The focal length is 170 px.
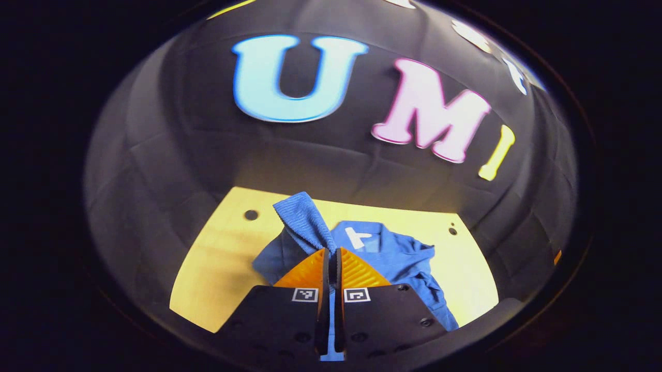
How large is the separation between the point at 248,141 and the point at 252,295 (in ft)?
1.477

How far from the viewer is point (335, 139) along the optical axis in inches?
16.17

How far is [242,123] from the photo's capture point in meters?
0.370

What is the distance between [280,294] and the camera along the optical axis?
0.069 m

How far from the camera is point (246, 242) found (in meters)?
0.438

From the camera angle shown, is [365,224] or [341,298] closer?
[341,298]

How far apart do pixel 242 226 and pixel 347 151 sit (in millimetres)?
426

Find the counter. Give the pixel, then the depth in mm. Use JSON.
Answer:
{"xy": [217, 259], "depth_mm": 364}

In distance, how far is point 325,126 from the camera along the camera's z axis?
1.252 feet

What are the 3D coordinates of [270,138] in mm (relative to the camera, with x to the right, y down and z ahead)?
(-163, -161, 405)

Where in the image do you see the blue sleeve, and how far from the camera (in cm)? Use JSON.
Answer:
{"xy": [302, 219], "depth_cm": 17.2}

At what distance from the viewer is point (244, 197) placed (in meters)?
0.580

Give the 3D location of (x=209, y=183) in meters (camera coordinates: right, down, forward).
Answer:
(-0.471, -0.033, 0.516)

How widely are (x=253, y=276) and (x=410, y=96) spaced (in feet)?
2.129

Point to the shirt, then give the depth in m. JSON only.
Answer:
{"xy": [392, 253], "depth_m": 0.431}

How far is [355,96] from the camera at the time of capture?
31.5 centimetres

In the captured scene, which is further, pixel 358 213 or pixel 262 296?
pixel 358 213

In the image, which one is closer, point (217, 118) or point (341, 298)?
point (341, 298)

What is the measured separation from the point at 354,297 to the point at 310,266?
0.162 ft

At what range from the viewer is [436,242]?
0.522 meters
